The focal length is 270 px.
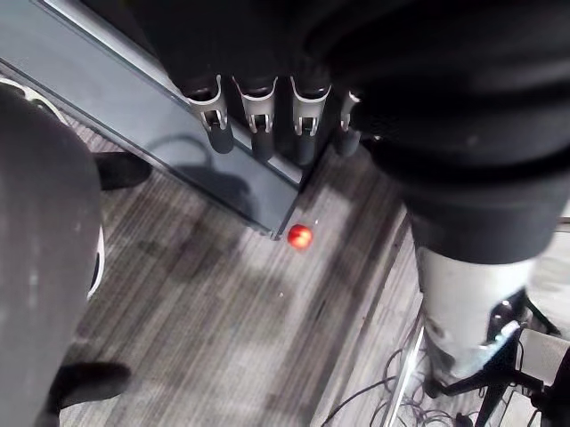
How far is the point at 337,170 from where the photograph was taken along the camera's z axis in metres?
0.761

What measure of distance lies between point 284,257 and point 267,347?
0.744 feet

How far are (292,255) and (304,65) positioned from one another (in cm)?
63.9

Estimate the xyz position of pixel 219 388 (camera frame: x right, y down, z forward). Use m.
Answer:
(-0.170, 0.386, 0.625)

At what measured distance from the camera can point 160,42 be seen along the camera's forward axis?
0.236 feet

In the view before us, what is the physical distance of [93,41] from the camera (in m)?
0.382

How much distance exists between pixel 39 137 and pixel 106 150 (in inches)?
19.78

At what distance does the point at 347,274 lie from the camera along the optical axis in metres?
0.778

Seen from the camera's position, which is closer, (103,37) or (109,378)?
(103,37)

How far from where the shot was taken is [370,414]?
821mm

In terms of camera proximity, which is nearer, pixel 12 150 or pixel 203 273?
pixel 12 150

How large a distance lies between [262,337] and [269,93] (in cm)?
65.0

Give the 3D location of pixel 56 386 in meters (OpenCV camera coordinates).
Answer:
(-0.411, 0.288, 0.465)

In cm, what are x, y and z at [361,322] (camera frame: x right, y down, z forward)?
(20.2, 30.0, 80.1)

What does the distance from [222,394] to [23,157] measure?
2.215 feet

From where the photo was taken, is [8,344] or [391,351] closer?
[8,344]

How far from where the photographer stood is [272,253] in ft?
2.223

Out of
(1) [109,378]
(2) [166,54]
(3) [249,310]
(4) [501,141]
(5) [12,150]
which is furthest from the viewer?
(3) [249,310]

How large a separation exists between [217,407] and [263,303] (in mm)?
251

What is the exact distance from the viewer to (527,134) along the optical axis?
0.047m

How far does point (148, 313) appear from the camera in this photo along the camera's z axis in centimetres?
56.1

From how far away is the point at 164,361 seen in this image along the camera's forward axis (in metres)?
0.575

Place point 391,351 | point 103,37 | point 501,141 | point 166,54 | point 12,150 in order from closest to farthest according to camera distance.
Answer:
point 501,141 → point 166,54 → point 12,150 → point 103,37 → point 391,351
